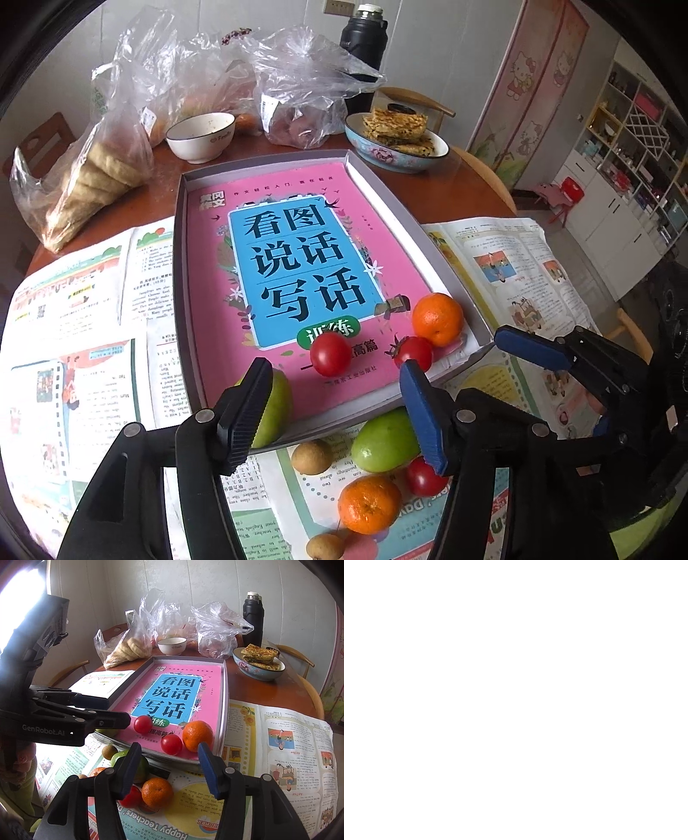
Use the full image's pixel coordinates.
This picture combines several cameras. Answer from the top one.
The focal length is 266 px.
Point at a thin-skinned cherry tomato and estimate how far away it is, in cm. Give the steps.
Position in the image: (330, 354)
Endpoints: (315, 339), (346, 370)
Span in the image = sqrt((346 - 315)**2 + (370 - 339)**2) = 44 px
Actual span ~ 2.9 cm
Distance = focal length * actual span / span in the image = 266 * 2.9 / 44 = 17.5 cm
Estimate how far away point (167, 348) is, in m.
0.184
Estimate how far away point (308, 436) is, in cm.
13.5
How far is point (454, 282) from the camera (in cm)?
22.2
